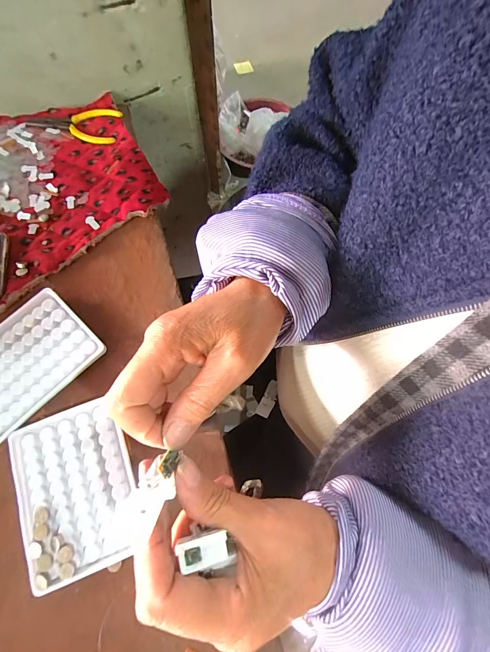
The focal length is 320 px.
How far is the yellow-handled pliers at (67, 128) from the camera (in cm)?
41.9
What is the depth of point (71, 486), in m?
0.273
